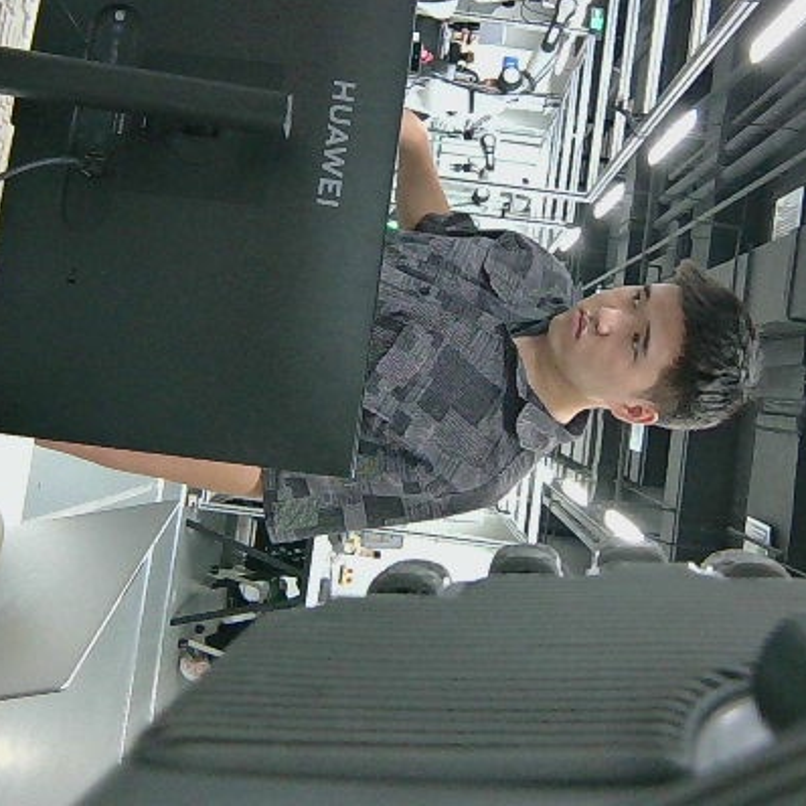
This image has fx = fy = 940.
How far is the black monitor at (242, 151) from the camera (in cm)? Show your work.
Real size ≈ 32.4 cm
Edges: (14, 122), (392, 170)
Apparent size = sqrt((392 - 14)^2 + (170 - 122)^2) = 381 px
Distance = focal length * real size / apparent size = 940 * 32.4 / 381 = 79.9 cm
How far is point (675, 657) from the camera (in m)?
0.097
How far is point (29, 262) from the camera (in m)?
0.791
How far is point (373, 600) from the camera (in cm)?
11.3
